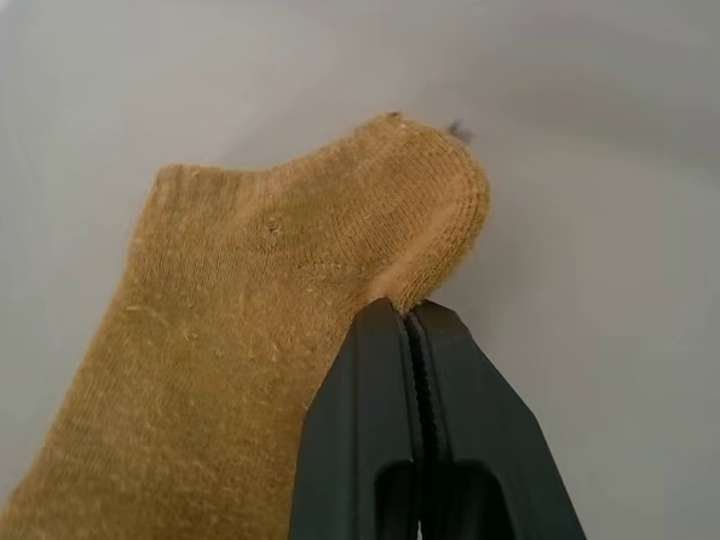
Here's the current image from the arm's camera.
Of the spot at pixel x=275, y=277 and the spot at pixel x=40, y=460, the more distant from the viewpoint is the spot at pixel x=275, y=277.
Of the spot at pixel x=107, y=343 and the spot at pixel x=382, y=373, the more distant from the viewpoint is the spot at pixel x=107, y=343.
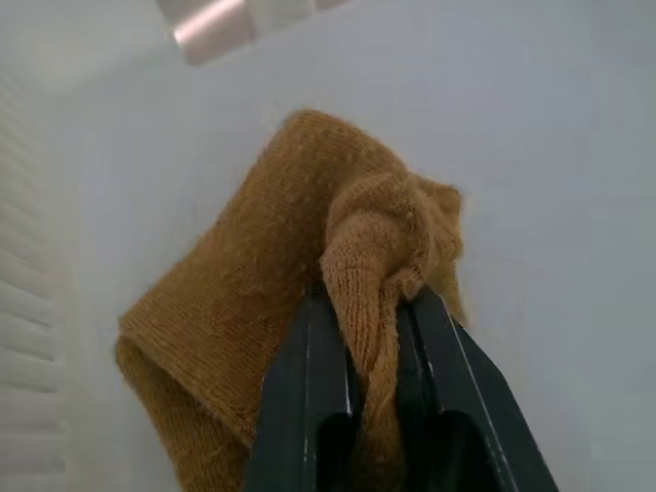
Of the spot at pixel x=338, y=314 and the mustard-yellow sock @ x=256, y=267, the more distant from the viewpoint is the mustard-yellow sock @ x=256, y=267.
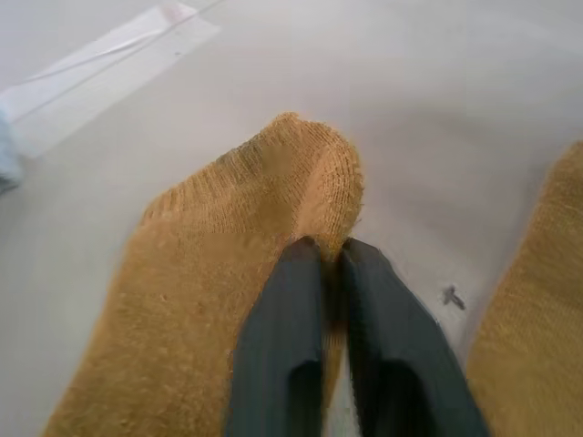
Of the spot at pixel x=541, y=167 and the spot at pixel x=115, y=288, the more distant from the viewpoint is the spot at pixel x=541, y=167.
